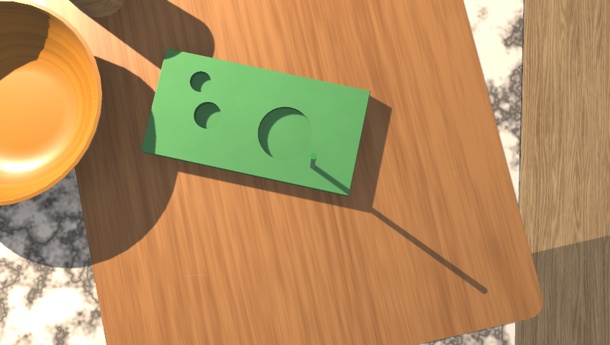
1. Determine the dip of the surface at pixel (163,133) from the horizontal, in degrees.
approximately 0 deg
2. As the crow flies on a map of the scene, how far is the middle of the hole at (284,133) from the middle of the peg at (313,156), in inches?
approximately 1.4 inches
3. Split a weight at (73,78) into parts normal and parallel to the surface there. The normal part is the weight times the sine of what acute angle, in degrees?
approximately 63 deg
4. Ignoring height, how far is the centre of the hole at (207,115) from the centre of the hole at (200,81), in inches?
approximately 1.2 inches
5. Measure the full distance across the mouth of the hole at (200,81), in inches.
approximately 0.7 inches
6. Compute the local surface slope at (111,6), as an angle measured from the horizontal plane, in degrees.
approximately 90 deg
